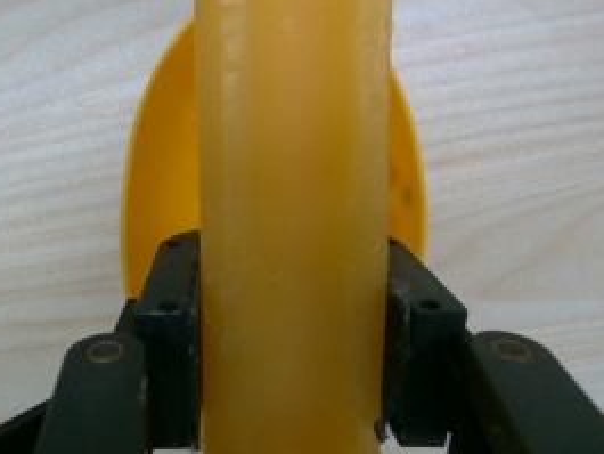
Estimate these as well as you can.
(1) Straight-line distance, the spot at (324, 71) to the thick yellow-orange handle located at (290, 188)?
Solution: Around 1.7cm.
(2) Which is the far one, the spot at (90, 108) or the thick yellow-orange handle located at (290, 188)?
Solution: The spot at (90, 108).
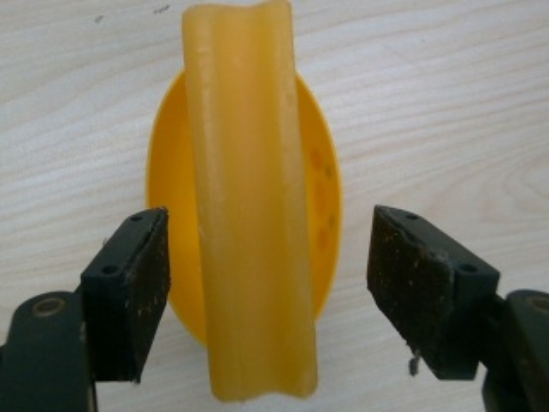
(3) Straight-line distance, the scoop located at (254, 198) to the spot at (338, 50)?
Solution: Around 14.2cm.
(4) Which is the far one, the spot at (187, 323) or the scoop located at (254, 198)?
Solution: The spot at (187, 323).
